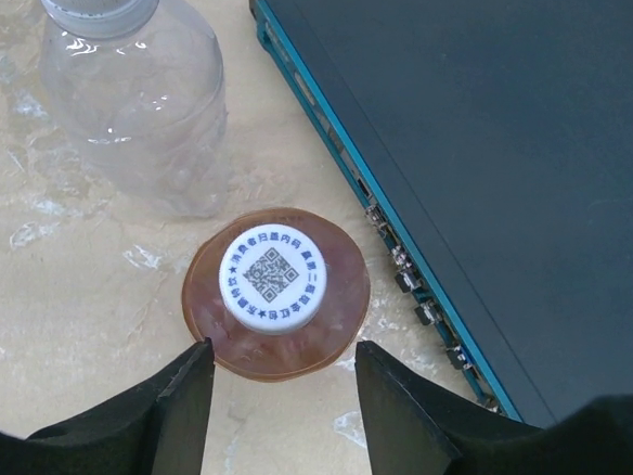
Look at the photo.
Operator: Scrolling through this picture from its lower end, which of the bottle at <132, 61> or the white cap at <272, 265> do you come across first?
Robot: the white cap
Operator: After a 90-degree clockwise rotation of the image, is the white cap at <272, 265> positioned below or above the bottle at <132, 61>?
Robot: below
